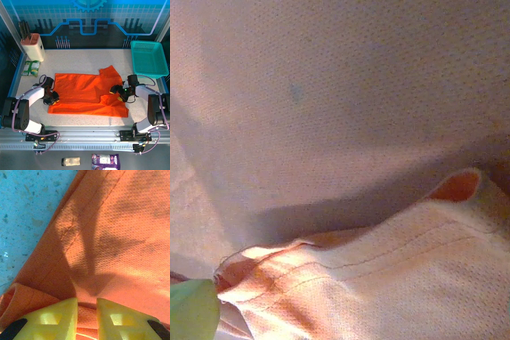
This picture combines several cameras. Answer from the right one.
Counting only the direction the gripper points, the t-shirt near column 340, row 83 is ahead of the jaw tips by 34 millimeters.
